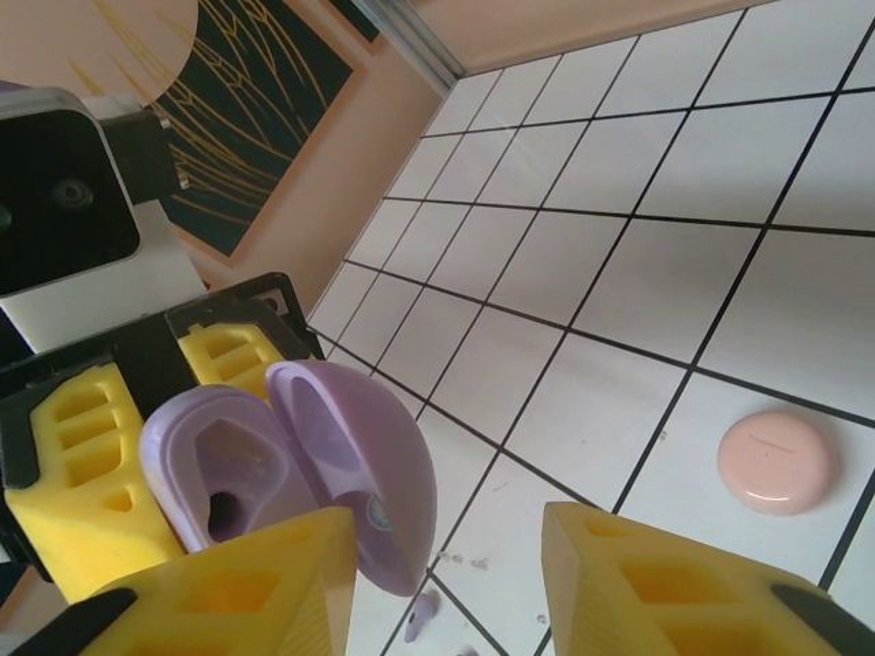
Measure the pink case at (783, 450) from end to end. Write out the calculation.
Real size: about 4.8 cm
Edges: (752, 509), (801, 419)
Size in pixels = sqrt((801 - 752)^2 + (509 - 419)^2) = 102 px
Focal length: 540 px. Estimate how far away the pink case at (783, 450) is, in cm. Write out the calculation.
Depth = focal length * real size / size in pixels = 540 * 4.8 / 102 = 25.4 cm
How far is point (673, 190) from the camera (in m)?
0.392
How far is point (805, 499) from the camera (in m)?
0.237
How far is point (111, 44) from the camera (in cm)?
59.2
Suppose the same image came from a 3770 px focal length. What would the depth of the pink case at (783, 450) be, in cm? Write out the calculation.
Depth = focal length * real size / size in pixels = 3770 * 4.8 / 102 = 177.4 cm
